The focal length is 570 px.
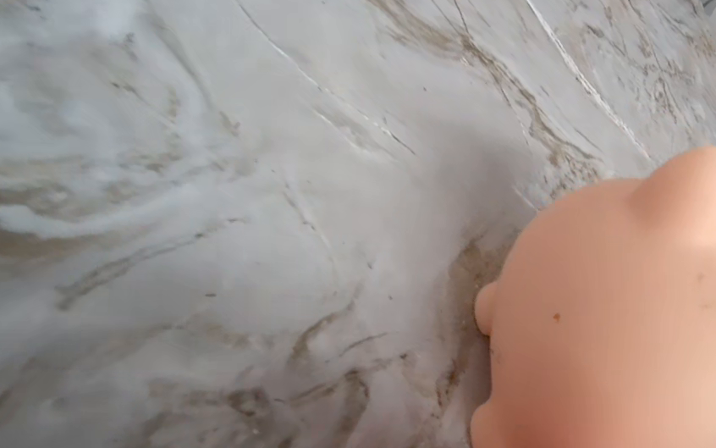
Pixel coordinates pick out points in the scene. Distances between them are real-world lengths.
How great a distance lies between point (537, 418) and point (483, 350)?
0.172 ft

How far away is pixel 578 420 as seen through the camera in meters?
0.163

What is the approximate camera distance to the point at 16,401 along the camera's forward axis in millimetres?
147

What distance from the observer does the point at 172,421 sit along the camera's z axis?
0.161m

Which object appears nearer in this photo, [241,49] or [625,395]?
[625,395]

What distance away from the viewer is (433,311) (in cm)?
22.1

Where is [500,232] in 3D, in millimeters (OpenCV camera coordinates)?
(68, 4, 261)

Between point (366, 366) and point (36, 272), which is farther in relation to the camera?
point (366, 366)

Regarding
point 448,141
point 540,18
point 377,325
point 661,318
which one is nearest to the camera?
point 661,318

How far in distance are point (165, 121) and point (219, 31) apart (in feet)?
0.140

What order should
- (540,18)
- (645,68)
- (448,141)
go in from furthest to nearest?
(645,68)
(540,18)
(448,141)

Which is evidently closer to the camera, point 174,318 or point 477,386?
point 174,318

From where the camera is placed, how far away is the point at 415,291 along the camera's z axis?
22.0 centimetres

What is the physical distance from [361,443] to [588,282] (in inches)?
3.42

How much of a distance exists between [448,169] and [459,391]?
94 mm

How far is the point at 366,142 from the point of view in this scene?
9.29 inches

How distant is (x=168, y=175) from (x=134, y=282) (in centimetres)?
3.3

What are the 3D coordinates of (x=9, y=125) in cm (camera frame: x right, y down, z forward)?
(-8.6, -2.3, 17.1)

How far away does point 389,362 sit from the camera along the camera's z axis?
202 mm

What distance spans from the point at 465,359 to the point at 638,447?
0.080 meters

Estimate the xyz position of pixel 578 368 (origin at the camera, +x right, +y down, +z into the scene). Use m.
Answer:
(0.068, 0.042, 0.163)

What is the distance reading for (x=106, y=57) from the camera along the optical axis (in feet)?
0.631

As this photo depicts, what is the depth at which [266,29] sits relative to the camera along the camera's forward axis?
0.230m
